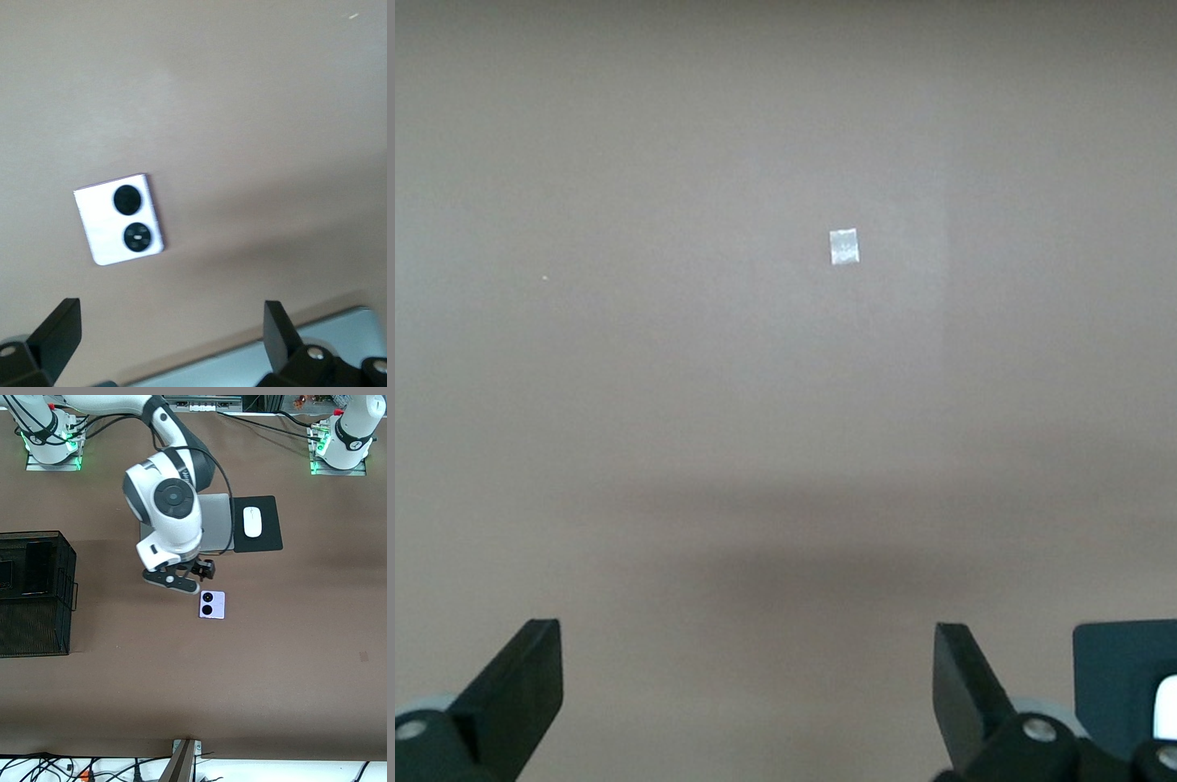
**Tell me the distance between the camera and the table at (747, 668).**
Roughly 599 mm.

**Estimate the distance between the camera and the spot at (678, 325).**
Roughly 581 mm.

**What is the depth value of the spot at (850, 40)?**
Roughly 549 mm.

